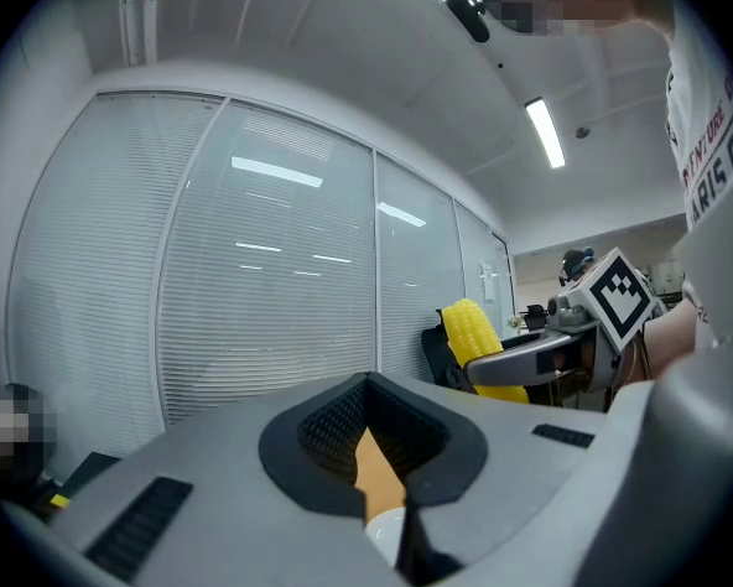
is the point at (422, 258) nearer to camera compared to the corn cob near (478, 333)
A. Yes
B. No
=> B.
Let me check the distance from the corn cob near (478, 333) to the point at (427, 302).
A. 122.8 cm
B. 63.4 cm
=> A.
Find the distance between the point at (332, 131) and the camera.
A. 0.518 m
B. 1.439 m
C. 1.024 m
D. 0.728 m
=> C.
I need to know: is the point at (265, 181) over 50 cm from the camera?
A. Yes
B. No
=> A.
